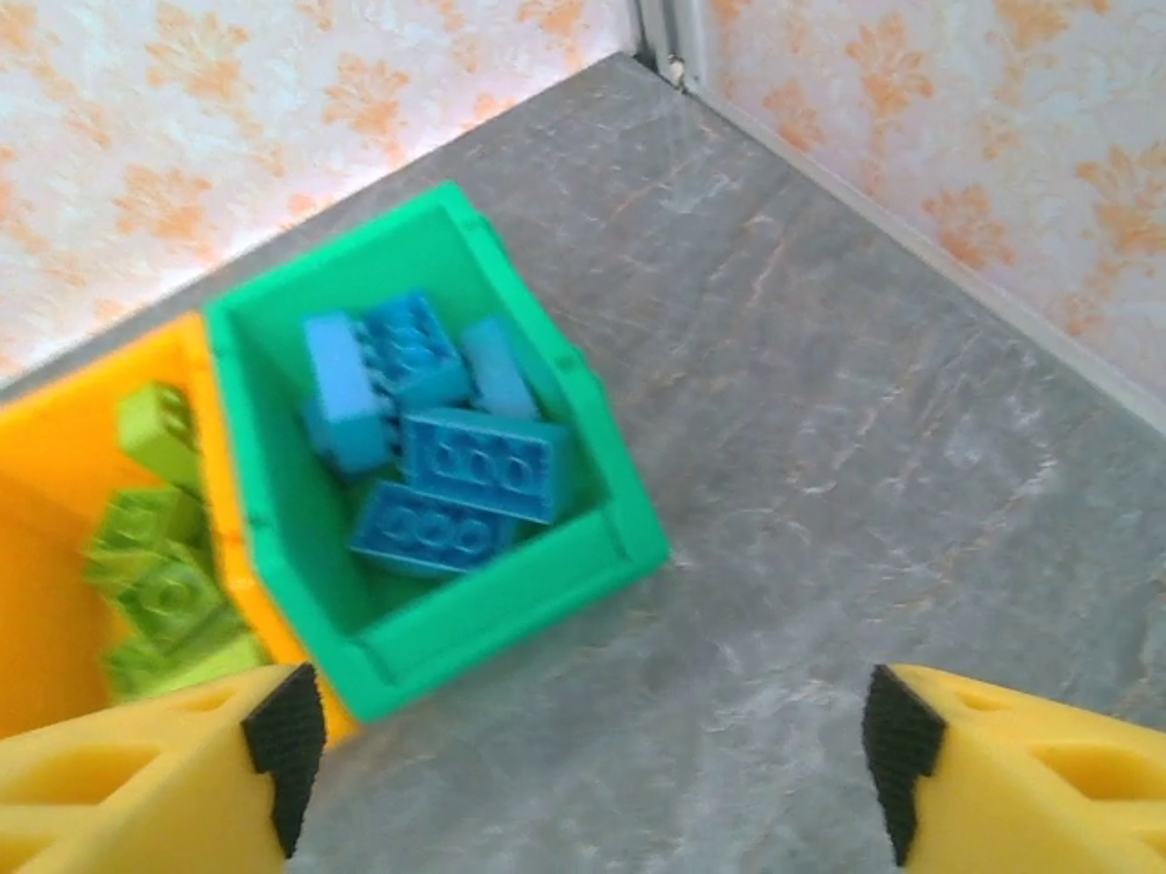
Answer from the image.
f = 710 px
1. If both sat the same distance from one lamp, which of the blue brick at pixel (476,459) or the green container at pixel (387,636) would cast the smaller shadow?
The blue brick.
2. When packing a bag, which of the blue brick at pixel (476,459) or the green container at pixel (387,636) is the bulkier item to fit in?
The green container.
